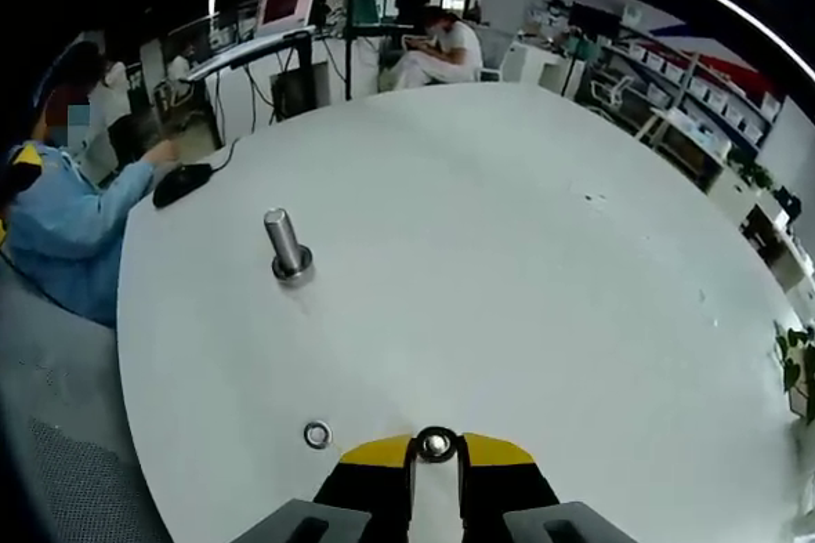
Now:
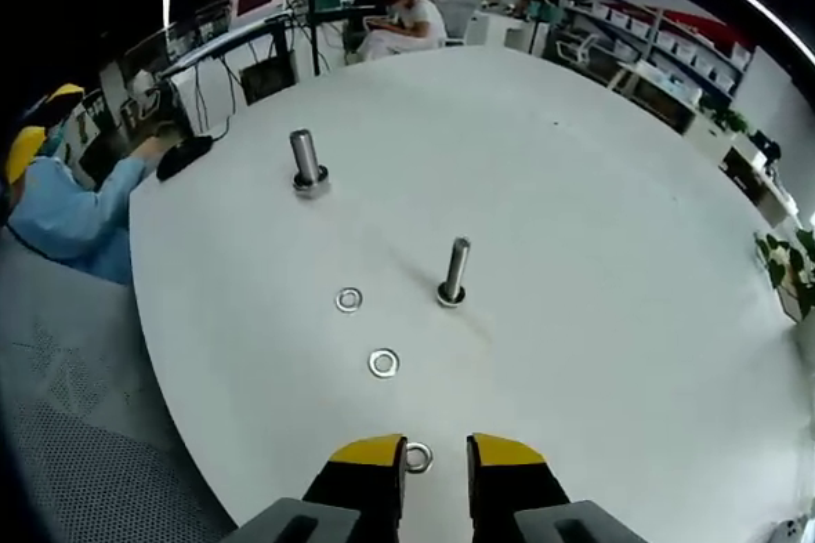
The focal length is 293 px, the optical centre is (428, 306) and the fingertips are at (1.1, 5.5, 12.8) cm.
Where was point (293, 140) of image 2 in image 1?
[268, 225]
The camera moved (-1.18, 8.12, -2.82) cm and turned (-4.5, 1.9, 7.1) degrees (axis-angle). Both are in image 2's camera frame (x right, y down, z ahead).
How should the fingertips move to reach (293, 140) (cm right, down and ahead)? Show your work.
Same point in image 1: (268, 225)
Lens distortion: too large to triangulate
Estimated depth ≈ 19.4 cm
Right of the camera ≈ -11.2 cm
Down from the camera ≈ -13.8 cm
Offset = (right, down, depth) − fingertips = (-11.2, -13.8, 19.4) − (1.1, 5.5, 12.8) = (-12.3, -19.3, 6.6) cm
Is that point where the fingertips would close? no
